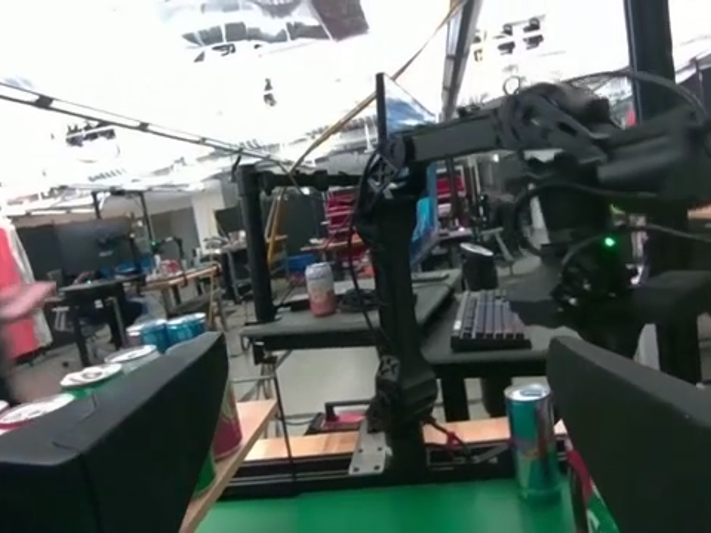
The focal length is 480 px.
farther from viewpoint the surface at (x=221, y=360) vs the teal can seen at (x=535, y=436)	the teal can seen at (x=535, y=436)
